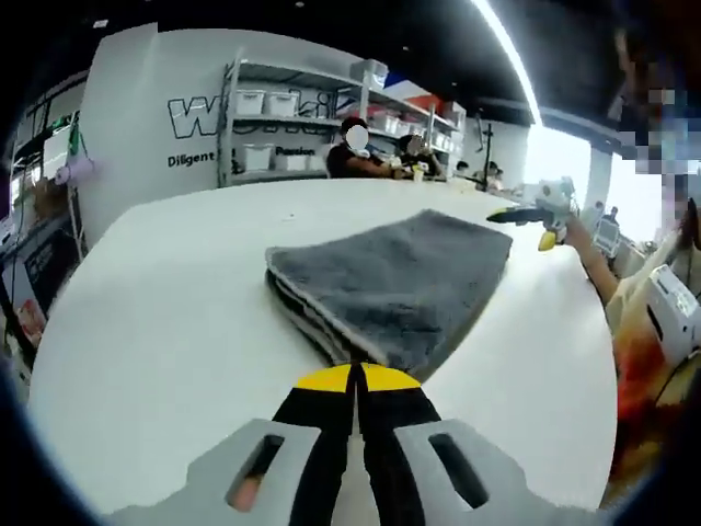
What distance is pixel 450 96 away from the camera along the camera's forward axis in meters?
3.878

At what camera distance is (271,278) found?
209 mm

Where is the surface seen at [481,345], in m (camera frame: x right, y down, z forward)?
(0.108, 0.071, 0.168)

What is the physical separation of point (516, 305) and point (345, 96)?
11.345ft

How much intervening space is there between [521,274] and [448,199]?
667 millimetres

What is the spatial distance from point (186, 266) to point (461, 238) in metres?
0.393

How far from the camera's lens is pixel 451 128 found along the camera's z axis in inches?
156.40

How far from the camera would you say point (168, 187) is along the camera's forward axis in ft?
5.698

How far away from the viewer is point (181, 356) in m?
0.127

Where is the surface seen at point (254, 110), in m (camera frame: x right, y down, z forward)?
(-0.882, -1.349, 1.589)

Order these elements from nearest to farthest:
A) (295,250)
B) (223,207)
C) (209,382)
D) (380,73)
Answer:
(209,382) < (295,250) < (223,207) < (380,73)

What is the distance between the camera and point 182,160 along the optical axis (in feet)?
5.708

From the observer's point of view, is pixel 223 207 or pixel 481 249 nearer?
pixel 481 249

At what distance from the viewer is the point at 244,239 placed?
0.335 metres

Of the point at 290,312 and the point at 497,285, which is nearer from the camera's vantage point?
the point at 290,312

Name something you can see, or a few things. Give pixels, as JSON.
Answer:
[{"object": "white desk", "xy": [153, 340]}]

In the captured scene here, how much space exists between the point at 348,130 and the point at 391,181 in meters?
0.865

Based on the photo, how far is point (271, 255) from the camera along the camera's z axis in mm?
210
